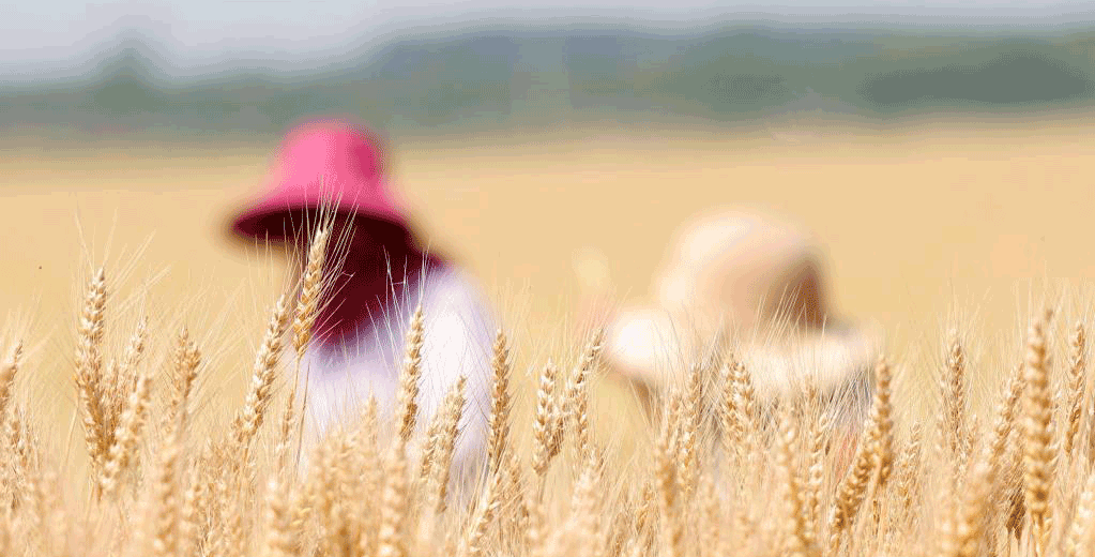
Is the wide-brimmed hat seen at 743,311 less than 3.8 m from the camera? Reply YES or NO.

YES

Need the farther of point 1088,452 and point 370,243 from the camera.

Point 370,243

Where along the depth axis is point 429,467, counting from the camera in m?

About 1.67 m

how far between point 370,243 and point 429,467
(Unit: m)

About 1.40 m

